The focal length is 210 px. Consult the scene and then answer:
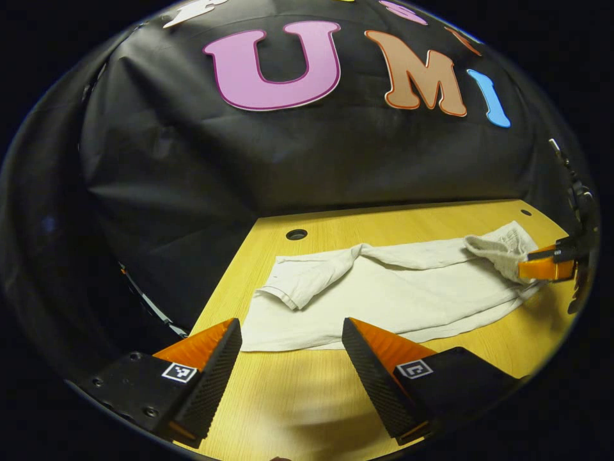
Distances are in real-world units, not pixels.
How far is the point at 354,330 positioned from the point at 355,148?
1.469 feet

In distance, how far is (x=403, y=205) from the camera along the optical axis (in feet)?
1.901

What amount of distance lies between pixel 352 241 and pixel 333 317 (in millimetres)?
229

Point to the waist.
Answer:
(497, 246)

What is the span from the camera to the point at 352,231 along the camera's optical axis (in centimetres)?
48.4

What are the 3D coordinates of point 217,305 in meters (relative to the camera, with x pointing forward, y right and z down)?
(0.300, -0.149, 0.143)

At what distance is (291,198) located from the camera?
0.539 m

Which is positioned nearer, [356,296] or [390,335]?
[390,335]

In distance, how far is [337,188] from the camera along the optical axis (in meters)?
0.520

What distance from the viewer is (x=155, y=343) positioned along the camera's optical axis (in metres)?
0.430

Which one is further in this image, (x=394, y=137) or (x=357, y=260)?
(x=394, y=137)

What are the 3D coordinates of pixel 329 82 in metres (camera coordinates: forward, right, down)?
(0.333, 0.057, -0.365)

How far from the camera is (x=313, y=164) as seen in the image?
0.470 meters

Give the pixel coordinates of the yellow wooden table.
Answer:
[293,403]

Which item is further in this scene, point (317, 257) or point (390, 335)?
point (317, 257)

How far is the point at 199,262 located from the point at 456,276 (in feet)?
2.173

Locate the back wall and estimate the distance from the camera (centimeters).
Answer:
[310, 162], 46.6 centimeters

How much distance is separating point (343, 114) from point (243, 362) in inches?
21.25

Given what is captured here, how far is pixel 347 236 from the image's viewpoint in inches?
18.29

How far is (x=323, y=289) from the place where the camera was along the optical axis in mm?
289
